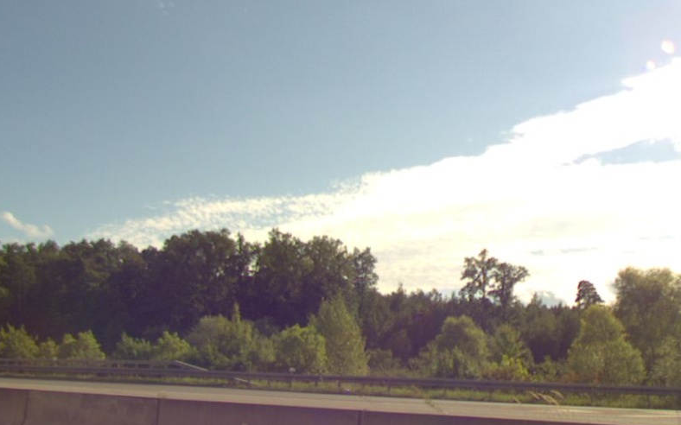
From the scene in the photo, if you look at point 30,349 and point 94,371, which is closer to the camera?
point 94,371

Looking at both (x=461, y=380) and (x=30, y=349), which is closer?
(x=461, y=380)

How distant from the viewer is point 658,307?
1876 inches

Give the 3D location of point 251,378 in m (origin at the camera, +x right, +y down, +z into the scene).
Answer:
(-4.14, 7.52, 39.81)

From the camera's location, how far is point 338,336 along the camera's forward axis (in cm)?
6552

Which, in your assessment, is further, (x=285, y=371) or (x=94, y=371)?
(x=94, y=371)

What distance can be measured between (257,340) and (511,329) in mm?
16330

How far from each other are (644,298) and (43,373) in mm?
35038

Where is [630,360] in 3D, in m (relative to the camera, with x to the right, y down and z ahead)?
(12.63, 6.20, 36.45)

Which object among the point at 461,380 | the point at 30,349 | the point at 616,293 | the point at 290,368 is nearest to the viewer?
the point at 461,380

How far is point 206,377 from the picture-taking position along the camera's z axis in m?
41.9

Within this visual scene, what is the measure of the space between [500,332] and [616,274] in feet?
29.7

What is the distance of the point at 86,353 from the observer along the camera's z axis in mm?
56472

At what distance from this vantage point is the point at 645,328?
45315 millimetres

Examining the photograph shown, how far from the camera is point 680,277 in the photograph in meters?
45.9

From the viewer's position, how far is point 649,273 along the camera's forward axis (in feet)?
147

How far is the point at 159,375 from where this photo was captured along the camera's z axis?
145ft

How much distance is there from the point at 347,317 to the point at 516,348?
55.4ft

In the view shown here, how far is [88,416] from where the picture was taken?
11890mm

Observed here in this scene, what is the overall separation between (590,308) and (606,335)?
4.38 feet

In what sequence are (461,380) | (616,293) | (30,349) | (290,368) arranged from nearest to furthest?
(461,380)
(290,368)
(616,293)
(30,349)

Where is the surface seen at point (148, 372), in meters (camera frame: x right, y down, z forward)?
(-10.03, 8.19, 45.10)

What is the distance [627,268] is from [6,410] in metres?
38.1
